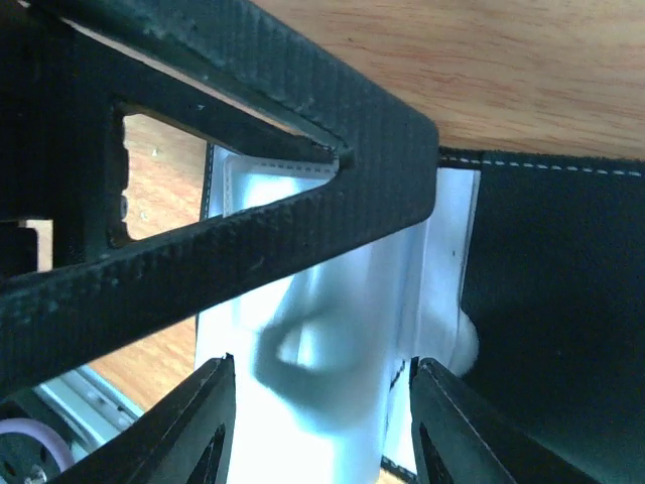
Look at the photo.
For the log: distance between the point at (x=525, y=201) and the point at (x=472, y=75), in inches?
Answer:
around 1.5 inches
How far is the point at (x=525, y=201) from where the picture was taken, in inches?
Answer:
around 3.8 inches
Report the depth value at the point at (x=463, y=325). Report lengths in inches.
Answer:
around 4.3 inches
